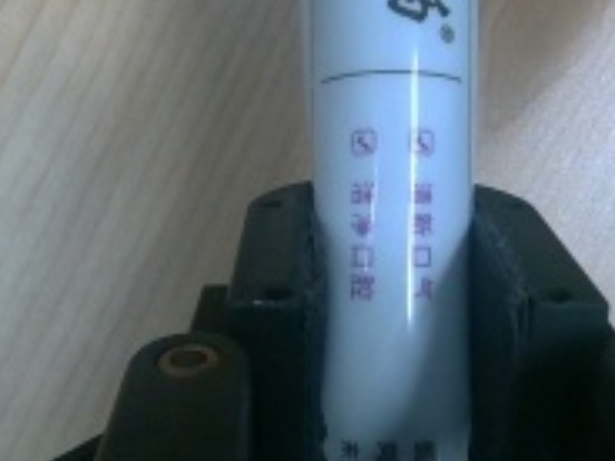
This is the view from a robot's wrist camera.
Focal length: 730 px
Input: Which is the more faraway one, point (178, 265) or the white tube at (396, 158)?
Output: point (178, 265)
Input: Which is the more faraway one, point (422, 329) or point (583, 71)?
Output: point (583, 71)
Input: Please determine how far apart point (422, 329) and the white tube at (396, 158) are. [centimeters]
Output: around 1.8 cm
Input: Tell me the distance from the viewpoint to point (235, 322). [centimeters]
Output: around 7.3 cm
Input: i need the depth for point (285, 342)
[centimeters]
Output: around 7.2 cm
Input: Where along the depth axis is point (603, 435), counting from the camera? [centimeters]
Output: around 6.8 cm
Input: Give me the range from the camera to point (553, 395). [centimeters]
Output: around 7.2 cm
